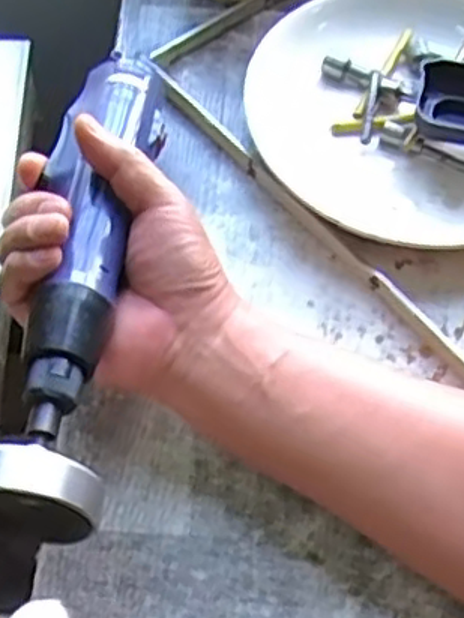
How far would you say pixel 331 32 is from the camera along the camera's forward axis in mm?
533

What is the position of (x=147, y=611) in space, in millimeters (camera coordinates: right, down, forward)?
(-39, 141, 382)

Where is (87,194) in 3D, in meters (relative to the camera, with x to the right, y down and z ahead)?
(-0.070, -0.056, 0.406)

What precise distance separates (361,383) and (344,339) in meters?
0.074

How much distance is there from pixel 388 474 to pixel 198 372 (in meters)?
0.097

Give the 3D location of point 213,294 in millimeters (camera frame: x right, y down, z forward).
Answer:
(-9, -7, 395)

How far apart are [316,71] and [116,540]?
12.46 inches

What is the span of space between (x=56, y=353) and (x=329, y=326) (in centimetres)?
16.6

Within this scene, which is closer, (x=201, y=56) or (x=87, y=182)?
(x=87, y=182)

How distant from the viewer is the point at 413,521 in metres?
0.357

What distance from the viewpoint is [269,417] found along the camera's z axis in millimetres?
378

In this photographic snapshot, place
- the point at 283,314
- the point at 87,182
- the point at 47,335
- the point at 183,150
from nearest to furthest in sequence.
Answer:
the point at 47,335
the point at 87,182
the point at 283,314
the point at 183,150

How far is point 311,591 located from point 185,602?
0.060 meters

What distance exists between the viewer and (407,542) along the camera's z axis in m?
0.363

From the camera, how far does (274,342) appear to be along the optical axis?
15.53 inches

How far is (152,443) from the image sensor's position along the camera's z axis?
424mm

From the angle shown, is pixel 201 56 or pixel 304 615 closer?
pixel 304 615

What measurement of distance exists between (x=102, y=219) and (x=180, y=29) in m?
0.225

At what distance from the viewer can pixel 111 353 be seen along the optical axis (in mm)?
391

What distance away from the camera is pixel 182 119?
52.8 cm

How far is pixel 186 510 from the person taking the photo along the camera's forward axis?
407 mm

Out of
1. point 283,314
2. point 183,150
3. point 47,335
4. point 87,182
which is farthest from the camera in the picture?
point 183,150

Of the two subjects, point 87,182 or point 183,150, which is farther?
point 183,150
